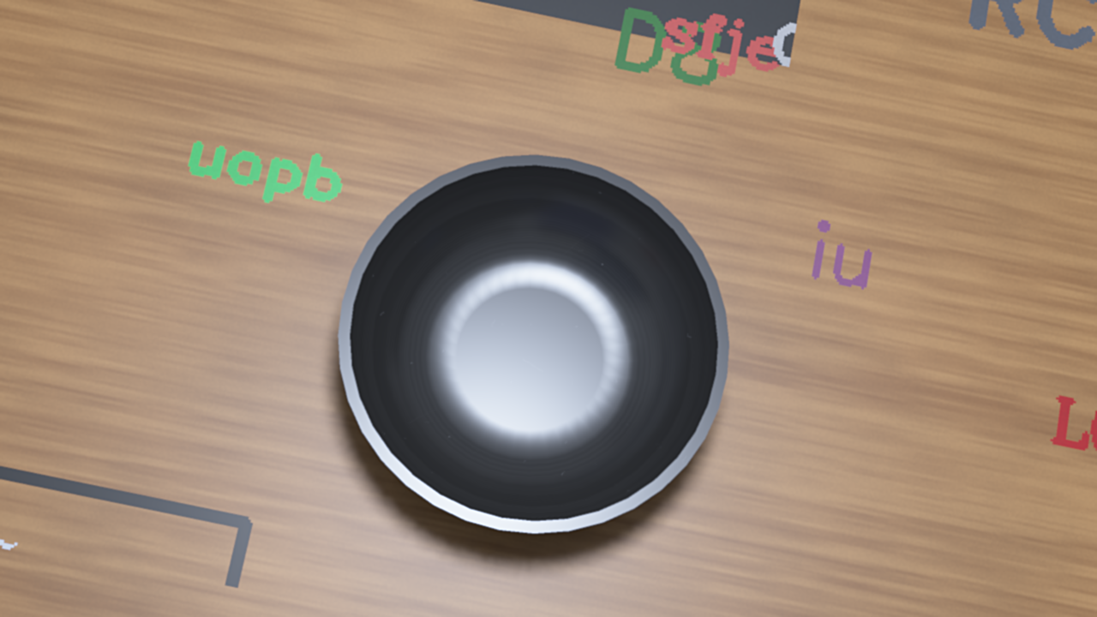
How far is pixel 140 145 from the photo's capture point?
2.176 ft

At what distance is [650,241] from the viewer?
0.650m

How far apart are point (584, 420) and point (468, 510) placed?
0.048 metres

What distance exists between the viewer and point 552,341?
0.653 m

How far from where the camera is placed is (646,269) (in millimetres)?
653

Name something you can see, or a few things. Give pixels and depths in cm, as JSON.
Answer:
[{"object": "bowl", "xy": [533, 344], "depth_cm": 65.2}]

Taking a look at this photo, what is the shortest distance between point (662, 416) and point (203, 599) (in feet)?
0.430

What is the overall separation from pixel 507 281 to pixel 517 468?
0.173 feet

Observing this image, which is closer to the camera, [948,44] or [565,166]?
[565,166]

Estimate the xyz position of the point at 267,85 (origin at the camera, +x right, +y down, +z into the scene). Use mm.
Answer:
(-79, -63, 671)

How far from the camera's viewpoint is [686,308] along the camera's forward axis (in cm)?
64.7

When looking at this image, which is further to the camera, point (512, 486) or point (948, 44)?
point (948, 44)

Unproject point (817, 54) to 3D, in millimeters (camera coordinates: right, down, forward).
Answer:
(77, -73, 687)

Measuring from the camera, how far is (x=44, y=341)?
2.118 ft

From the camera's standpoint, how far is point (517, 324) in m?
0.653

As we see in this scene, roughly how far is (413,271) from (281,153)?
53 mm

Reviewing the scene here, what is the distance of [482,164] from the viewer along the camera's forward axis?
0.644m
